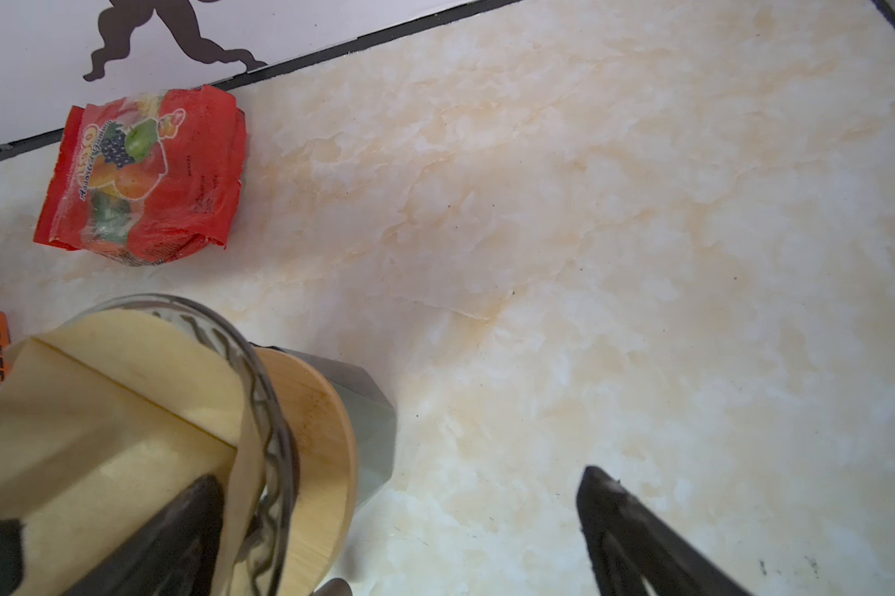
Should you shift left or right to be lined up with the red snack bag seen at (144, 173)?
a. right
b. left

b. left

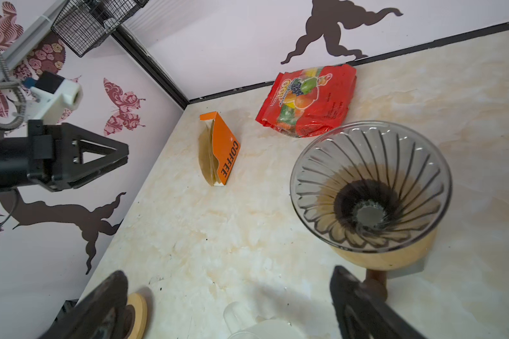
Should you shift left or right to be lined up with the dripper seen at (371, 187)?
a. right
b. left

a. right

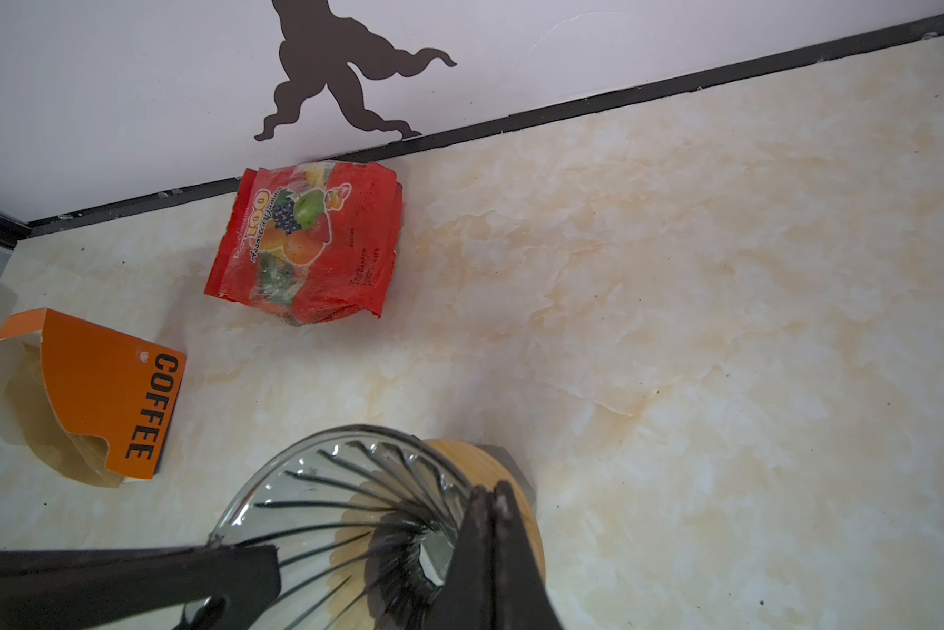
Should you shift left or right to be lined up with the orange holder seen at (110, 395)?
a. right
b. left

b. left

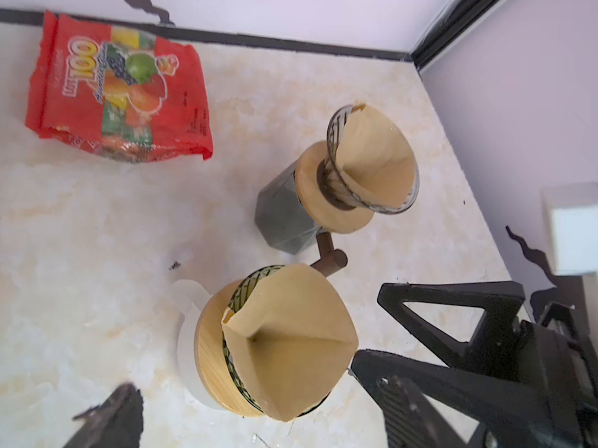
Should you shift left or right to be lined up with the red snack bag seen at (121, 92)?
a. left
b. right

a. left

